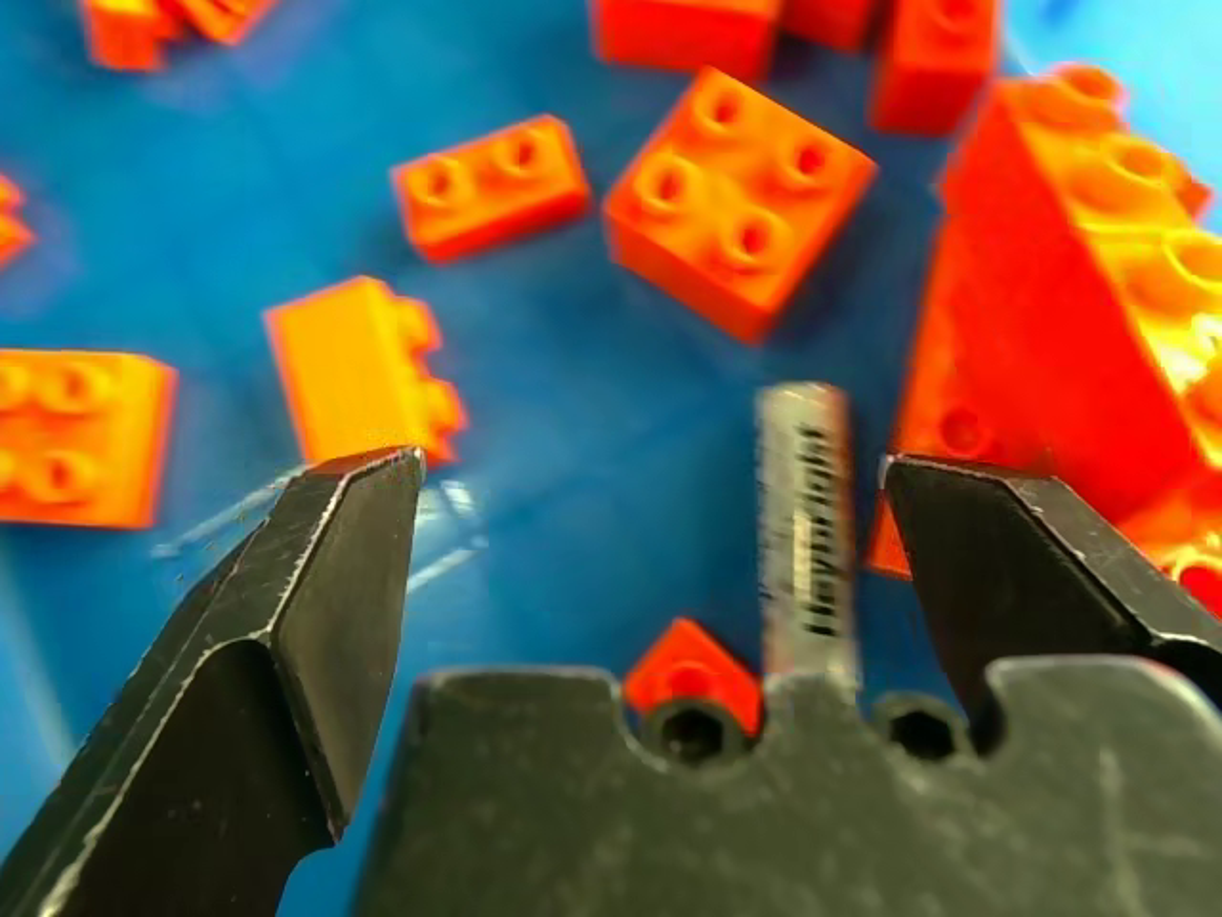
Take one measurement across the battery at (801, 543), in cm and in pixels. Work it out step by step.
Real size ≈ 1.5 cm
Edge pixels: (758, 545), (851, 542)
Size in the image = √((851 − 758)² + (545 − 542)²) = 93 px
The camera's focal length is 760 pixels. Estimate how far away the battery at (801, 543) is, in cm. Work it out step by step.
Depth = focal length × real size / size in the image = 760 × 1.5 / 93 = 12.3 cm
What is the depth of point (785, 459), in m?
0.122
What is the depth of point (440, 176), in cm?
14.0
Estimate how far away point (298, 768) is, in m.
0.067
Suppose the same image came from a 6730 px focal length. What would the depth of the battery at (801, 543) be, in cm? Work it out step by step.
Depth = focal length × real size / size in the image = 6730 × 1.5 / 93 = 108.5 cm
